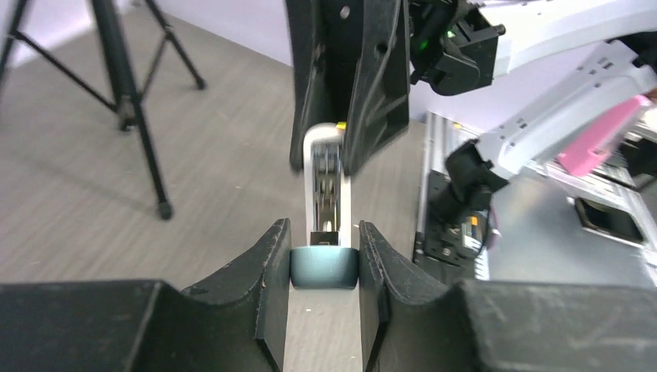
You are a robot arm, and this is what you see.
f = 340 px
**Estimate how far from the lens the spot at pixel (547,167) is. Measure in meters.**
The z-distance from the camera to the spot at pixel (547,167) is 0.812m.

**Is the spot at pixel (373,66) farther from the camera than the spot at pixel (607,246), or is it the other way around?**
Out of the spot at pixel (373,66) and the spot at pixel (607,246), the one further from the camera is the spot at pixel (607,246).

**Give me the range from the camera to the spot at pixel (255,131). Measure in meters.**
From the lens, the spot at pixel (255,131) is about 0.602m away.

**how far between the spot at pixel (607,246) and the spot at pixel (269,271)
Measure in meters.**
As the crow flies, the spot at pixel (607,246) to the spot at pixel (269,271) is 0.843m.

